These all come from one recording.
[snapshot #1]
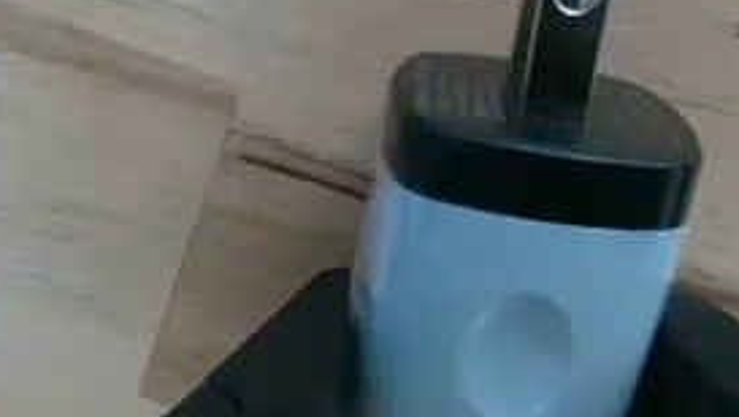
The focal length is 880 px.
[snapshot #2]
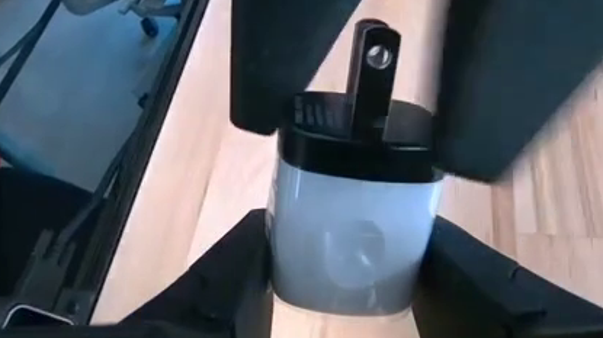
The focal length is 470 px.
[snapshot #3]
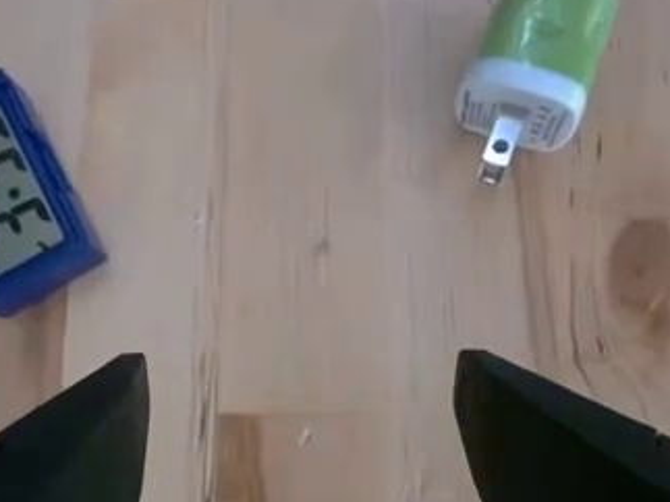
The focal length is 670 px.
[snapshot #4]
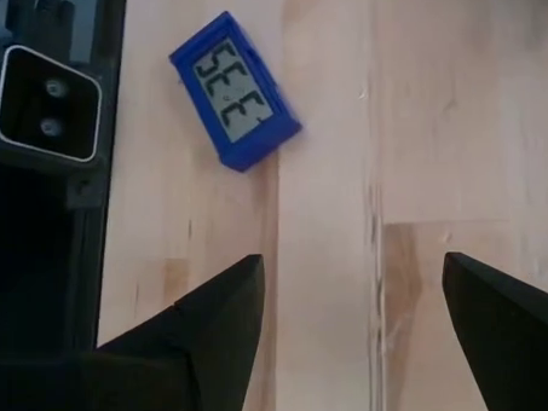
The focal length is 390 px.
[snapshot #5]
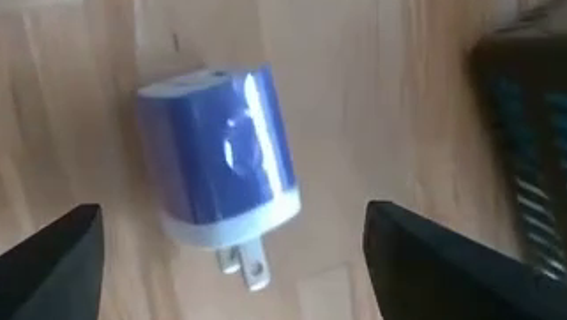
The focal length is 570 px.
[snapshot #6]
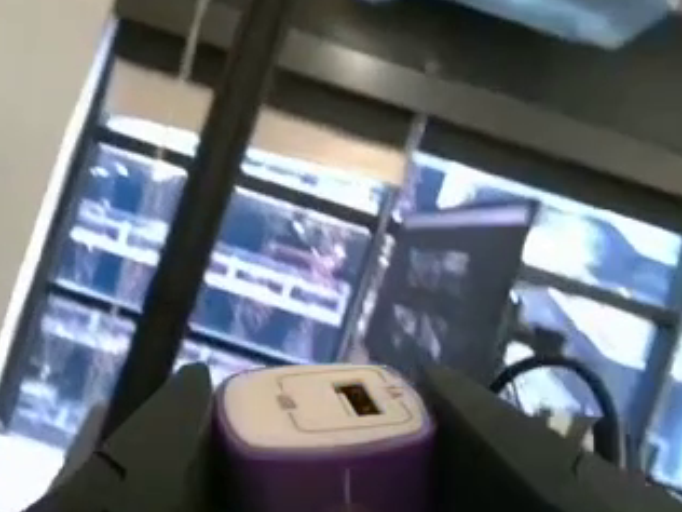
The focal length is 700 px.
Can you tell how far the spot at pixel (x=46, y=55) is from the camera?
305.3 cm.
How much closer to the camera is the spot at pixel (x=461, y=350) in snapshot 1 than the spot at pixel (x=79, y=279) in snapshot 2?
20.7 cm.
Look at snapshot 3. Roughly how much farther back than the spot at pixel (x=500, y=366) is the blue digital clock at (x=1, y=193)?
7.5 cm.
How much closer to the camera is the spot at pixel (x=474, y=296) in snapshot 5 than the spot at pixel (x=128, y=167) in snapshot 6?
327.3 cm.
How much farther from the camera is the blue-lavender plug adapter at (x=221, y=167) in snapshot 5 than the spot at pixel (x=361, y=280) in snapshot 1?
3.1 cm.
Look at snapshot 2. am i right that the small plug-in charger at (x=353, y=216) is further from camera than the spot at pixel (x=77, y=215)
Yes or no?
No.
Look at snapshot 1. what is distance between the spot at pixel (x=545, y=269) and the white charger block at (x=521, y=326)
0.6 cm.
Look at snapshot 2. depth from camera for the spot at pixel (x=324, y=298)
8.4 cm.
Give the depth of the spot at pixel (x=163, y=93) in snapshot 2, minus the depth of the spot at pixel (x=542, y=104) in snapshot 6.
-300.2 cm.
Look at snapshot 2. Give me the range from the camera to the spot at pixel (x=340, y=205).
7.8 cm.
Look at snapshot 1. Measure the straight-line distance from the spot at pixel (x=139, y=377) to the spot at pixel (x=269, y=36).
4.9 cm.
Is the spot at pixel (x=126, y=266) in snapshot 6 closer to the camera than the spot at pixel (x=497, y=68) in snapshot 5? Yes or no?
No.
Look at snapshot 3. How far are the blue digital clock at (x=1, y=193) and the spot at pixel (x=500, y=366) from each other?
14.3 cm.
